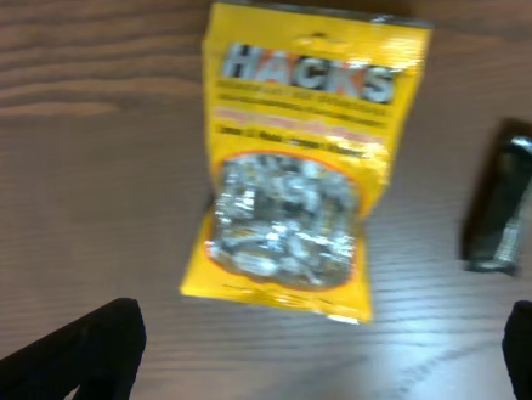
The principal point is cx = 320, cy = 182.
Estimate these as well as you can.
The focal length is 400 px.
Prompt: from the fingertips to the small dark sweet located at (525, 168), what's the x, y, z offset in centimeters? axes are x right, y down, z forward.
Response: (10.8, -4.1, 11.2)

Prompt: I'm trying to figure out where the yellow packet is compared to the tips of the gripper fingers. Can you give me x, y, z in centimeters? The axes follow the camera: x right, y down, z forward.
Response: (-0.3, -9.0, 10.5)

